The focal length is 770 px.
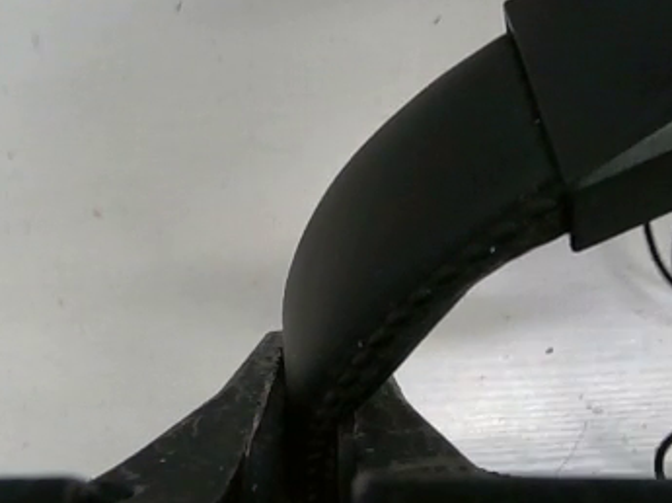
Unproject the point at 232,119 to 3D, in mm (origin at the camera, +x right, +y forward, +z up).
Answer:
(-46, 343, 58)

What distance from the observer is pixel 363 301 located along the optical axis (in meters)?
0.094

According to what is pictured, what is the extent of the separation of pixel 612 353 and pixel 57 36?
0.286 meters

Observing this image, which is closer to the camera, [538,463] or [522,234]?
[522,234]

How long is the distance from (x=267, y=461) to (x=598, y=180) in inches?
2.23

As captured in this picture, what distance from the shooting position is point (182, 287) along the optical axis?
345 millimetres

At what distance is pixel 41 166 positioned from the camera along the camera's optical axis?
1.141ft

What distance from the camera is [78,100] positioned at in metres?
0.347

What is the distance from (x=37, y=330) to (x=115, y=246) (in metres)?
0.053

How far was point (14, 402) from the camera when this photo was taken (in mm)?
349

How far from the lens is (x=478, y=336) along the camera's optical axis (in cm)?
33.9

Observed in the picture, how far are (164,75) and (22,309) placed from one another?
0.124 metres

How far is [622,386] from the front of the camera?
33.7cm

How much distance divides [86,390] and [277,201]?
12.2 centimetres

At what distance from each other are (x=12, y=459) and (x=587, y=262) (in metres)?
0.275

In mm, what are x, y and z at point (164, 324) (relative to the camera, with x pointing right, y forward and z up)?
(-77, 346, -33)

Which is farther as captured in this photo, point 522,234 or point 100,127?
point 100,127

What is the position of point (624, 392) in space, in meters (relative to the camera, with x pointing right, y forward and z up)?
(0.129, 0.337, -0.063)

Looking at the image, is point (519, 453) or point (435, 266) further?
point (519, 453)

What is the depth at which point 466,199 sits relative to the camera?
8.5cm

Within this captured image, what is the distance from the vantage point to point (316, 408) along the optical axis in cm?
10.7
